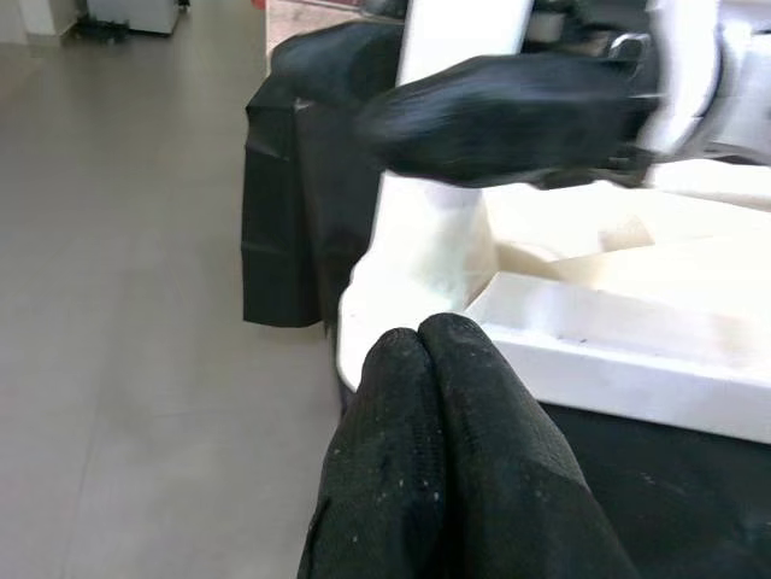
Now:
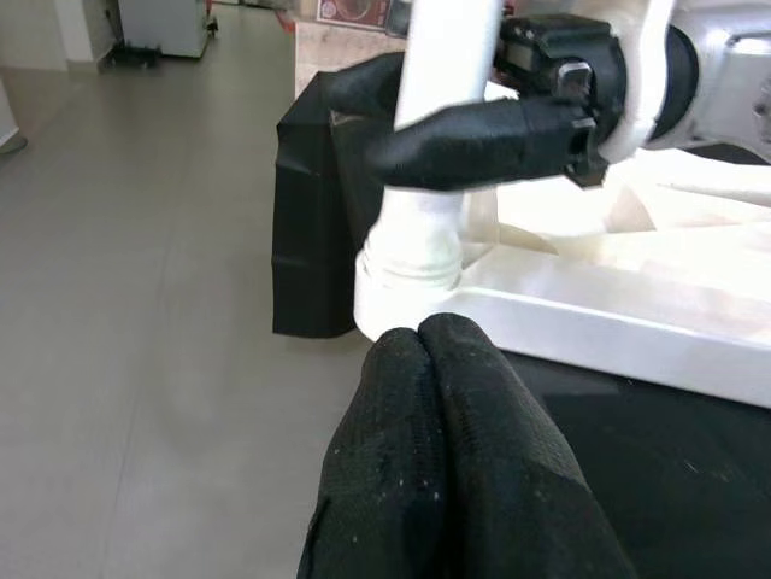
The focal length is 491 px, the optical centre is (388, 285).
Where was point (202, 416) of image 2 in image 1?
[170, 407]
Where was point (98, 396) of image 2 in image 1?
[59, 386]
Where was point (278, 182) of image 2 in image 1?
[248, 165]
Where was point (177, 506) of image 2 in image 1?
[143, 498]
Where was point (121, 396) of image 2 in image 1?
[84, 386]
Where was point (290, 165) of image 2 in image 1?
[260, 148]
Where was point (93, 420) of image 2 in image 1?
[54, 411]
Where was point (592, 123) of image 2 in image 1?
moved
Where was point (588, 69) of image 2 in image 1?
moved
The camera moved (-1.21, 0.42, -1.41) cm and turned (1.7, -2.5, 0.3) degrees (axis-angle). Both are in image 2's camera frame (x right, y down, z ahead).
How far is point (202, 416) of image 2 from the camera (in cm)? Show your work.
Same point in image 1: (170, 407)
Lens distortion: small
Without the rotation = (170, 407) rotated by (-1.7, 2.5, -0.3) degrees = (194, 421)
Disparity in x = 194 - 202 = -8 px, too small to triangulate
Estimated depth ≈ 94.8 cm
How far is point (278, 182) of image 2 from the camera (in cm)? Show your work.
Same point in image 1: (248, 165)
Lens distortion: small
Without the rotation = (248, 165) rotated by (-1.7, 2.5, -0.3) degrees = (271, 182)
Disparity in x = 271 - 278 = -7 px, too small to triangulate
Estimated depth ≈ 82.0 cm
